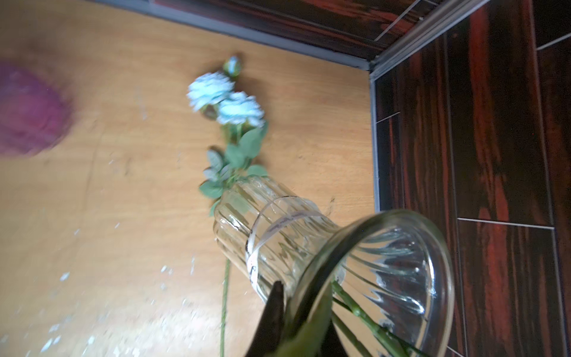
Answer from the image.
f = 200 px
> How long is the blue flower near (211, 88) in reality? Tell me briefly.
Approximately 7.2 centimetres.
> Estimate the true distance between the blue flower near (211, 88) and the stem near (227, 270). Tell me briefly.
About 28.6 centimetres apart.
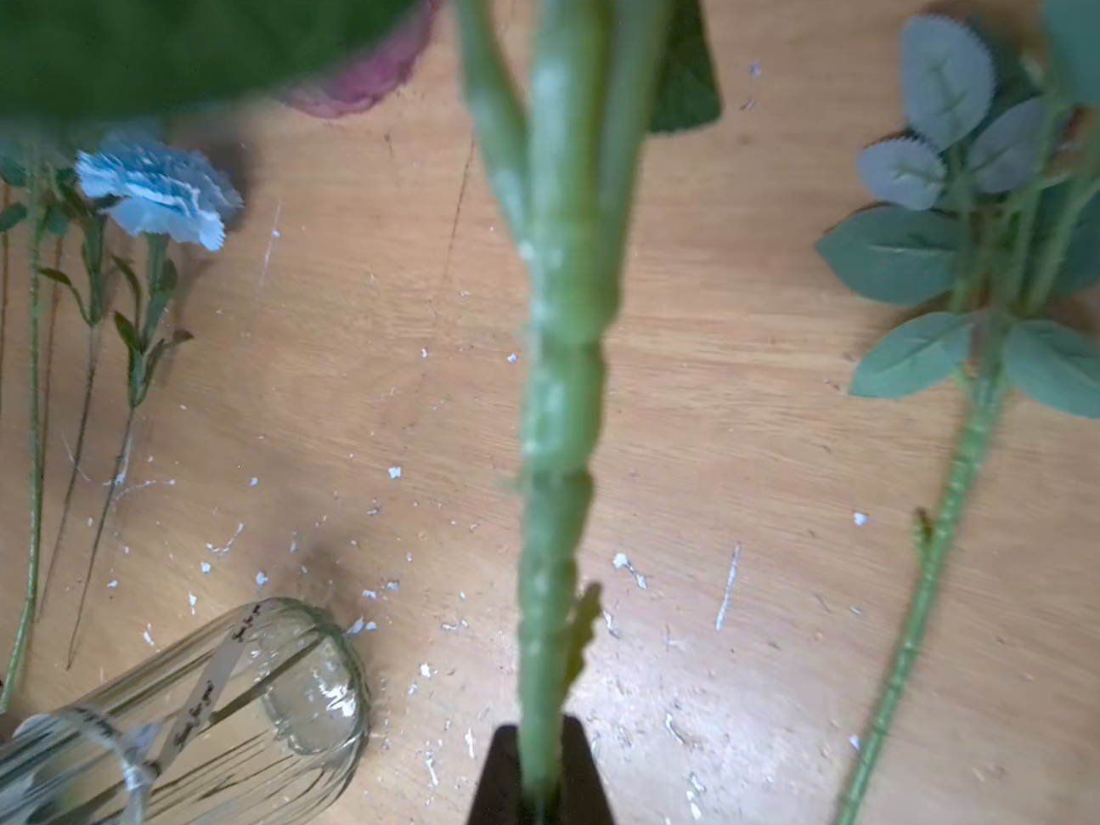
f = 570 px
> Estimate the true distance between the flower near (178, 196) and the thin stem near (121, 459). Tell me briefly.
About 19.2 centimetres apart.
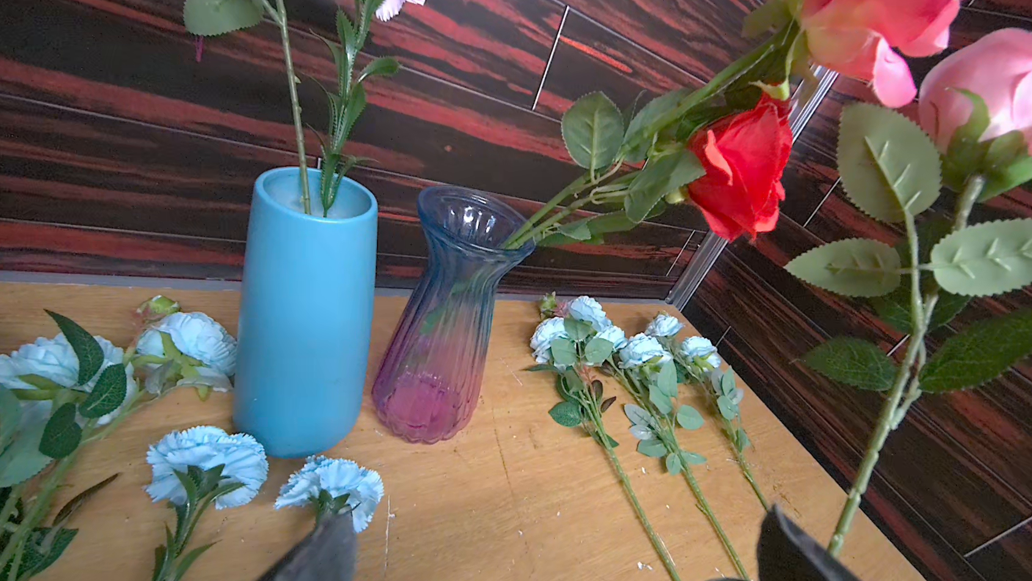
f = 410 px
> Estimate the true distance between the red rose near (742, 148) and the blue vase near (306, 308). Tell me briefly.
About 27.7 centimetres apart.
